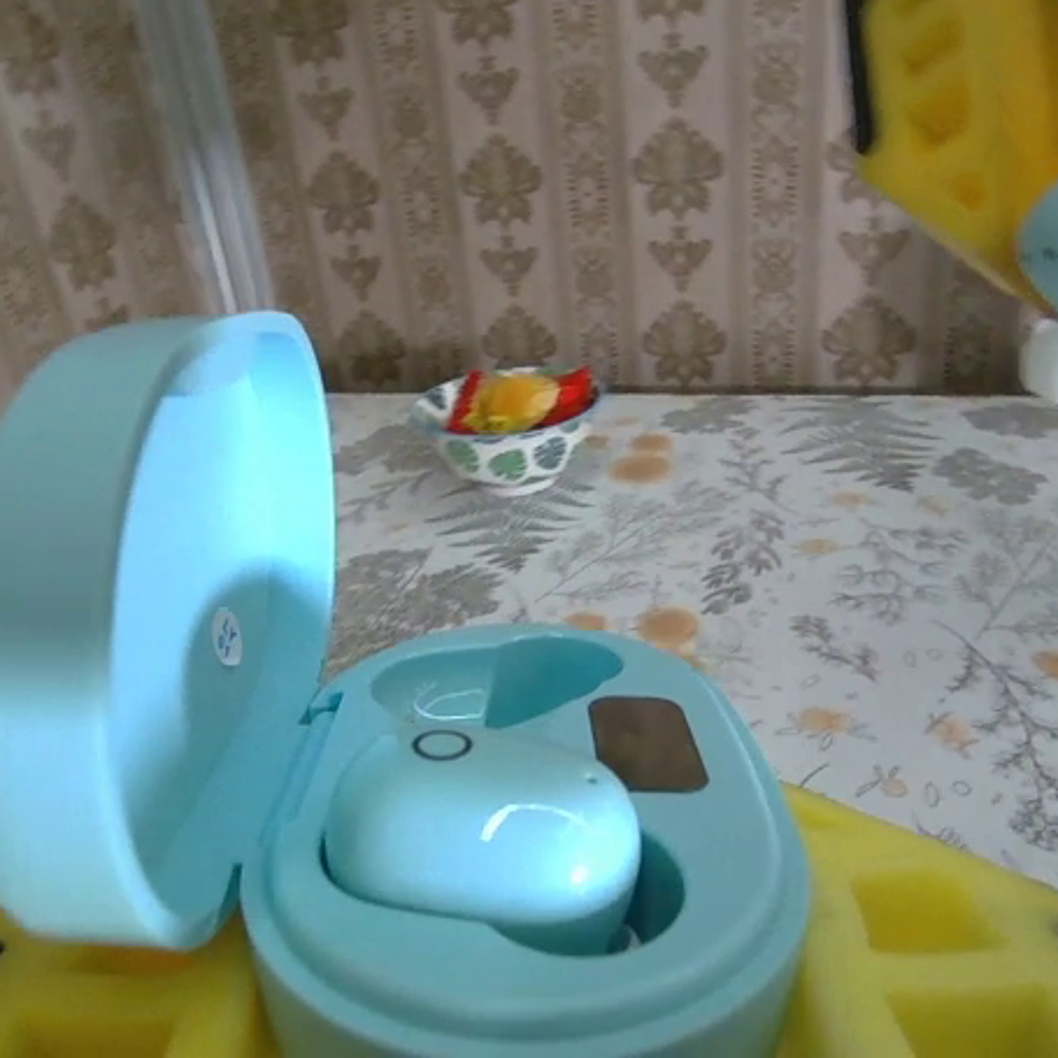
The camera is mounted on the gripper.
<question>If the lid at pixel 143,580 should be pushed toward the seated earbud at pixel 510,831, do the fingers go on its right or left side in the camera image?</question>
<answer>Left</answer>
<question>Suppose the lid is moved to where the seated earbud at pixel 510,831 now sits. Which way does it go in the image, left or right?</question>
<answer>Right</answer>
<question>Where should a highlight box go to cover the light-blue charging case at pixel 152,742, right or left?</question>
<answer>Left</answer>
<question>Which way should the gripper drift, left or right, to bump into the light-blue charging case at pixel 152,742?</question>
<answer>Left</answer>
